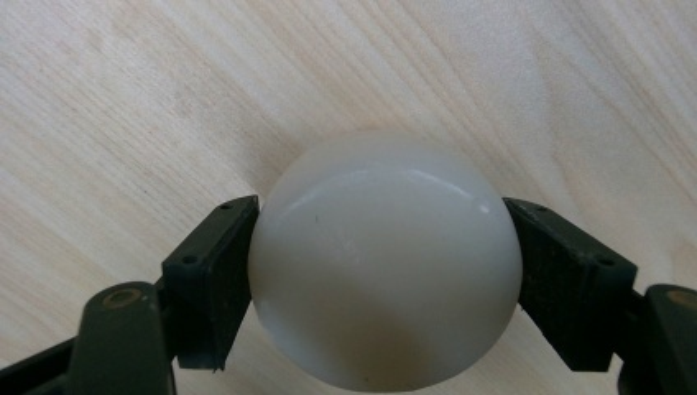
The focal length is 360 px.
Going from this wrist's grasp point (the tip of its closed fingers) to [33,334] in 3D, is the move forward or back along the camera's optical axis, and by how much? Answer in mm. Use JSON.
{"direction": "forward", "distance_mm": 24}

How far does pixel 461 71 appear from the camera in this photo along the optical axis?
103 millimetres

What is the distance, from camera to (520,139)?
109 millimetres

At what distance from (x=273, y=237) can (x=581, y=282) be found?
60 mm

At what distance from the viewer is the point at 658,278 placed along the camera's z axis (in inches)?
4.88

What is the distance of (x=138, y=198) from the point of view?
0.386 ft

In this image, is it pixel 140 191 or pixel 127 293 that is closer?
pixel 127 293

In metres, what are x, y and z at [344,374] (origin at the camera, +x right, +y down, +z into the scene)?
(-0.001, 0.039, 0.079)

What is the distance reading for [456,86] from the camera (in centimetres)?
10.5

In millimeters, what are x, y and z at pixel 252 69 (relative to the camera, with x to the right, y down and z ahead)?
(-28, -37, 104)

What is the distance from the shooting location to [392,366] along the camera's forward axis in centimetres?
7.7

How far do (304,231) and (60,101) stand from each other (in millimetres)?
95

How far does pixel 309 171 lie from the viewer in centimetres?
7.2

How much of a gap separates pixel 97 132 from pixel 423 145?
101 mm

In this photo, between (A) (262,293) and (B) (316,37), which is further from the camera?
(B) (316,37)

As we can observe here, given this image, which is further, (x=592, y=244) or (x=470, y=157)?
(x=470, y=157)

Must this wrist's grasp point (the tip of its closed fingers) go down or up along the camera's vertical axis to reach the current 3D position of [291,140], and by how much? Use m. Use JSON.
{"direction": "up", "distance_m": 0.024}

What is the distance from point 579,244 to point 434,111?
5.5 centimetres

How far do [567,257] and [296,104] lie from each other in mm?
80

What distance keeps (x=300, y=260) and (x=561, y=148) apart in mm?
89

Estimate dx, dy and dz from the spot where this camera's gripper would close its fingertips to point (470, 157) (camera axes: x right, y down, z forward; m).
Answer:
(0.030, -0.019, -0.001)

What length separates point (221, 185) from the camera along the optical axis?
0.116 metres

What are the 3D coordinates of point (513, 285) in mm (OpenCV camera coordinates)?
(36, 19, 77)

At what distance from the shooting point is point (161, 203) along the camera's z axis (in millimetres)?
118

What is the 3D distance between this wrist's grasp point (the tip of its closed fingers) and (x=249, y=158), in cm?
4.4
